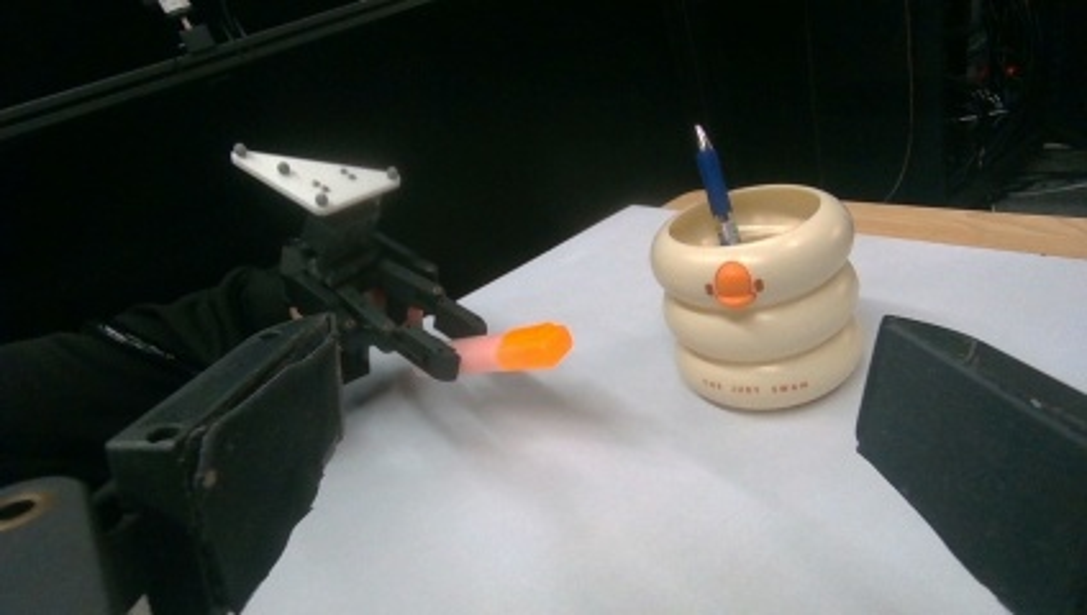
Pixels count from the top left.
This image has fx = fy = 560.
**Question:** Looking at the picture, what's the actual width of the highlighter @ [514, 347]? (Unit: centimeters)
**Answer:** ~2.3cm

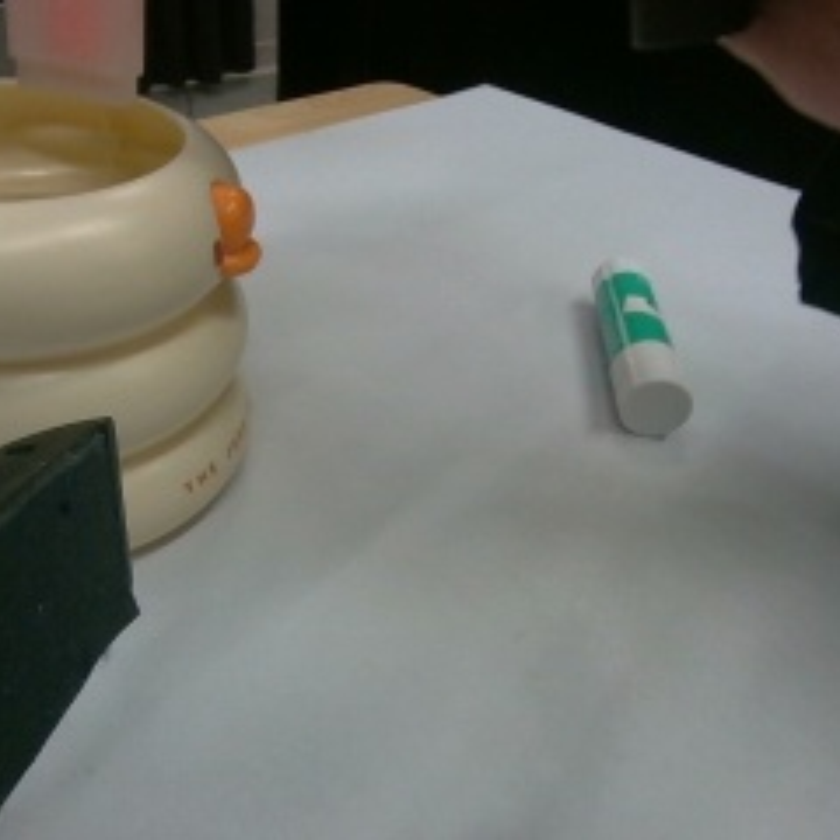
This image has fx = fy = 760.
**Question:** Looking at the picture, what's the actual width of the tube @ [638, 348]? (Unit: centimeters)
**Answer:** ~2.4cm

